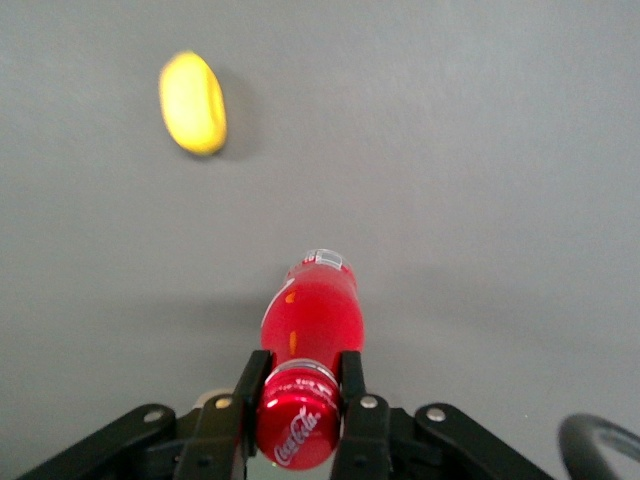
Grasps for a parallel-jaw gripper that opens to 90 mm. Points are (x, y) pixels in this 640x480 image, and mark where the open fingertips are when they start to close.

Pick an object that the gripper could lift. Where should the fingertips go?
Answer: [[168, 133], [228, 80]]

